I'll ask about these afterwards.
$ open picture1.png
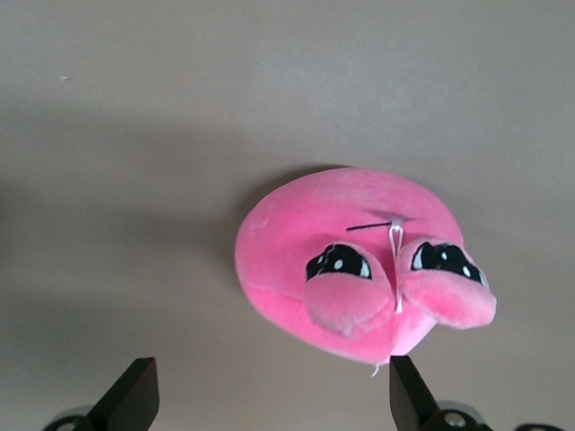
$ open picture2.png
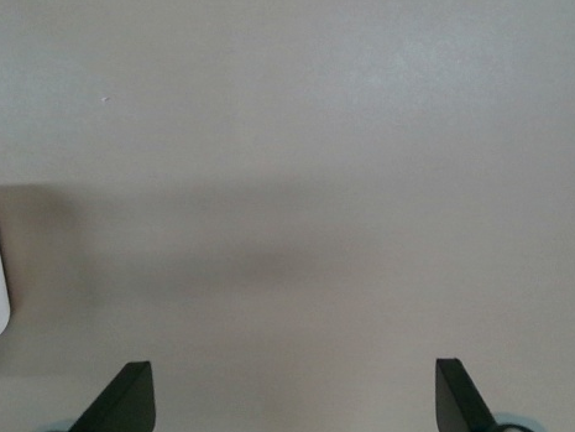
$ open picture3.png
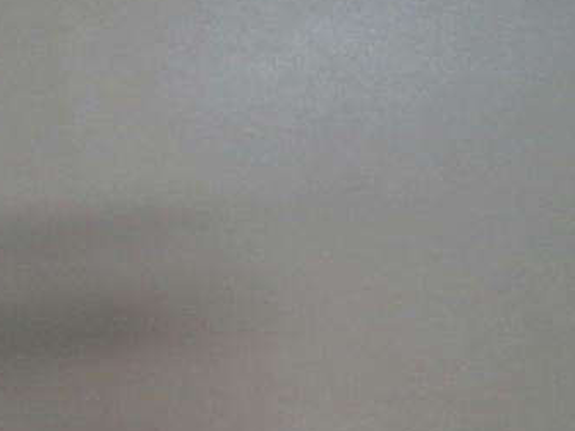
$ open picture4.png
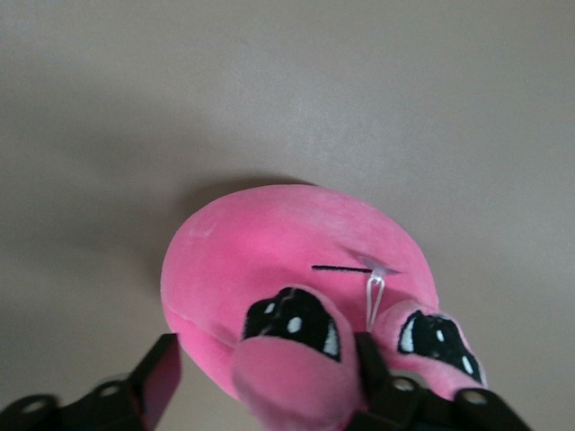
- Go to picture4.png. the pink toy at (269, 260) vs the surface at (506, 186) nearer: the pink toy at (269, 260)
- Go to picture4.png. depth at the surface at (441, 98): 28 cm
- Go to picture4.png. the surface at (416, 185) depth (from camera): 30 cm
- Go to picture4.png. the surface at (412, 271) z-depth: 18 cm
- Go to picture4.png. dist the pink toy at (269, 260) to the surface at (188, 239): 6 cm
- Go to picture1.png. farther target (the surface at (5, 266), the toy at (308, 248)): the surface at (5, 266)
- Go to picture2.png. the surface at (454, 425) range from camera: 13 cm
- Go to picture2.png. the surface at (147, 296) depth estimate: 64 cm
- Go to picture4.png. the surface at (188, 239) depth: 20 cm
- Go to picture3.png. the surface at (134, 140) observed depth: 56 cm
